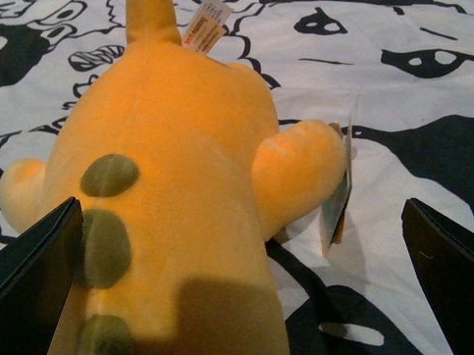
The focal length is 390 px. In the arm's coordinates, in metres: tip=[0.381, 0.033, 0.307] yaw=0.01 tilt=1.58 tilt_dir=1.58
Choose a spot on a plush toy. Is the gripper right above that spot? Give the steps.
Plush toy: pixel (180, 166)
Spot straight below the gripper: (260, 332)
Offset right in the picture ≈ -0.021 m
Offset up in the picture ≈ 0.042 m
Picture right, in the arm's axes = (cos(yaw), sin(yaw)) = (cos(0.01), sin(0.01)) = (1.000, 0.010)
Picture up, in the arm's axes = (-sin(yaw), cos(yaw)) = (-0.010, 1.000)
Move = offset right · picture right + offset up · picture up = -0.021 · (1.000, 0.010) + 0.042 · (-0.010, 1.000) = (-0.021, 0.042) m
New position = tip + move = (0.381, 0.033) + (-0.021, 0.042) = (0.360, 0.075) m
Distance to move = √((-0.021)² + 0.042²) = 0.047 m
Lined up (within 0.02 m)? 0.047 ≥ 0.02, so no
